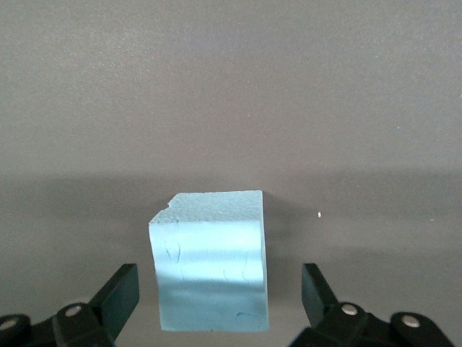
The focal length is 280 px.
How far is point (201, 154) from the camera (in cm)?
18.9
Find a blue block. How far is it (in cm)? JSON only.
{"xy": [207, 238], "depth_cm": 12.7}
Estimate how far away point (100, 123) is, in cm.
18.9
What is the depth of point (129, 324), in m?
0.219
